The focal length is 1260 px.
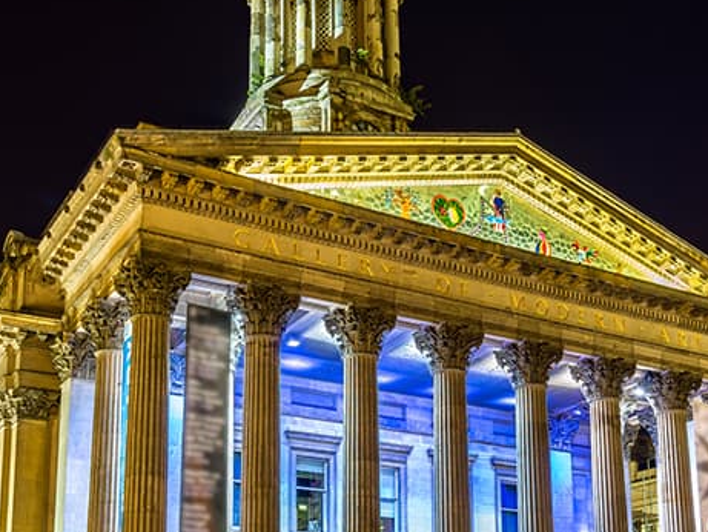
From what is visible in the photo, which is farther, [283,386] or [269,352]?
[283,386]

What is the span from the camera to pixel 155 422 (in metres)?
28.2

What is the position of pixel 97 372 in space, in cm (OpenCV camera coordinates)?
(-620, 259, 3089)

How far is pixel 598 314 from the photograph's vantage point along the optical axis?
1437 inches

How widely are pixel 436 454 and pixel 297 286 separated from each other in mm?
5862

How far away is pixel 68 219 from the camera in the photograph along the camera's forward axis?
3241cm

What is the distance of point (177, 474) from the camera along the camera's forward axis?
31837 mm

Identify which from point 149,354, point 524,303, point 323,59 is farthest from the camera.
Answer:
point 323,59

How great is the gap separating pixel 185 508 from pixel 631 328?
15479 mm

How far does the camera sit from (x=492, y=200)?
1410 inches

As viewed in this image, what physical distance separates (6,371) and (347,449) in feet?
36.3

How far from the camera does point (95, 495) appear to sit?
29667 millimetres

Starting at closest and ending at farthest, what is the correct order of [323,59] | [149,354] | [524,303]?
[149,354] < [524,303] < [323,59]

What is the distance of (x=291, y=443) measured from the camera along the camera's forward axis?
3737 cm

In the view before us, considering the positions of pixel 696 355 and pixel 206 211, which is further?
pixel 696 355

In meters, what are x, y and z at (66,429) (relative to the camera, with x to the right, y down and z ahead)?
(-7.45, 4.26, 33.22)

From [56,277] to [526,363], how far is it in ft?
43.4

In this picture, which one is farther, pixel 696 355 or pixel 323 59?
pixel 323 59

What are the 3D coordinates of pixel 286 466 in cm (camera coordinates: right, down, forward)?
(-197, 587, 3697)

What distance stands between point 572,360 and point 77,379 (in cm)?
1397

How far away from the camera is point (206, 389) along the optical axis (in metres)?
29.0

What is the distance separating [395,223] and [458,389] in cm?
469

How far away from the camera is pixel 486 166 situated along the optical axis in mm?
35620
